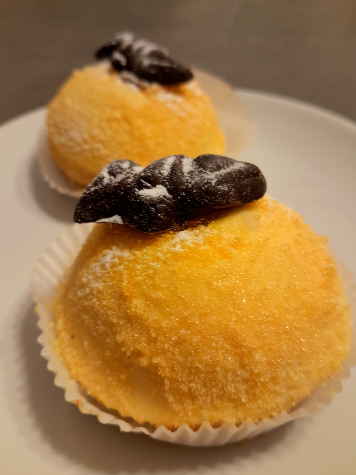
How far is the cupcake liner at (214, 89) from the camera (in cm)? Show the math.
Edges: (37, 160), (245, 105)
Real span: about 9.4 cm
Span in the image = sqrt((245 - 37)^2 + (160 - 105)^2) = 215 px
Focal length: about 360 px
Depth = focal length * real span / span in the image = 360 * 9.4 / 215 = 15.7 cm
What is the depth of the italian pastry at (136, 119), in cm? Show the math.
Edges: (48, 143), (211, 103)
Real span: about 6.9 cm
Span in the image = sqrt((211 - 48)^2 + (143 - 103)^2) = 168 px
Depth = focal length * real span / span in the image = 360 * 6.9 / 168 = 14.8 cm
